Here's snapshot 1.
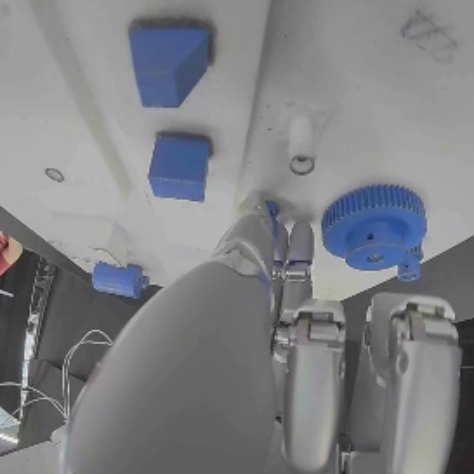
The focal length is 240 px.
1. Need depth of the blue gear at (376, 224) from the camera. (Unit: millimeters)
114 millimeters
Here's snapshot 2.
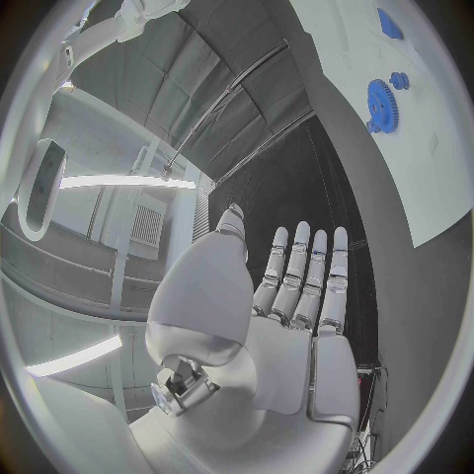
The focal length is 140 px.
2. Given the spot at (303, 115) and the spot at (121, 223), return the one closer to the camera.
the spot at (303, 115)
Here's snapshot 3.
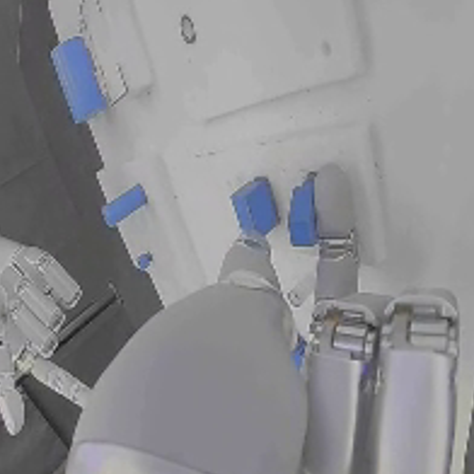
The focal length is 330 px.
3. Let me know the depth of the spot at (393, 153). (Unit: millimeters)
122 millimeters
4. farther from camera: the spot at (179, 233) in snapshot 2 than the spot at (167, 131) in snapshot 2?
yes
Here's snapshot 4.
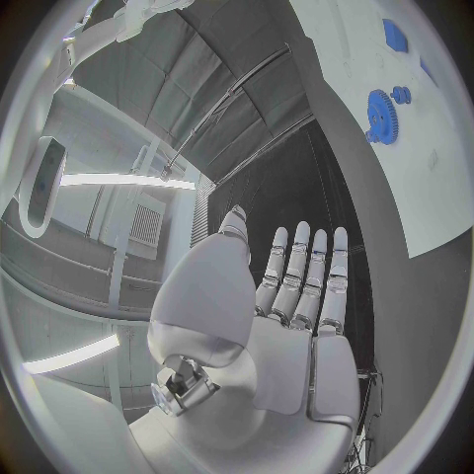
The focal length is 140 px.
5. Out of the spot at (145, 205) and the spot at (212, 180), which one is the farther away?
the spot at (145, 205)
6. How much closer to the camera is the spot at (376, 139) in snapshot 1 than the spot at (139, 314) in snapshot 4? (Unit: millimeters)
1394 millimeters
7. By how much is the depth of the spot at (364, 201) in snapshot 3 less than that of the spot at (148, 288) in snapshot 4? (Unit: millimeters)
1578 millimeters
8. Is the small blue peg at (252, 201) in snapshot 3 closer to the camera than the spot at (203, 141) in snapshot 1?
no
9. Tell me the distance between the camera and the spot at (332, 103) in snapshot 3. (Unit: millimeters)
133 millimeters
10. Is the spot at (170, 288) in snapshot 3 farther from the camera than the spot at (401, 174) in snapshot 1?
yes
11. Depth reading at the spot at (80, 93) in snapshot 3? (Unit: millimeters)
285 millimeters
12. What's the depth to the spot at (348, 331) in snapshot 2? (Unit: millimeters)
537 millimeters
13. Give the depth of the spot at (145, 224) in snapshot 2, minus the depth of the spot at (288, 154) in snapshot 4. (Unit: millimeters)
950 millimeters
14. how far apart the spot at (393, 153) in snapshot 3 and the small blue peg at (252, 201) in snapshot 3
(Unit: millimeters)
70 millimeters
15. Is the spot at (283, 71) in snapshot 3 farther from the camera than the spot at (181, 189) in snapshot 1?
yes
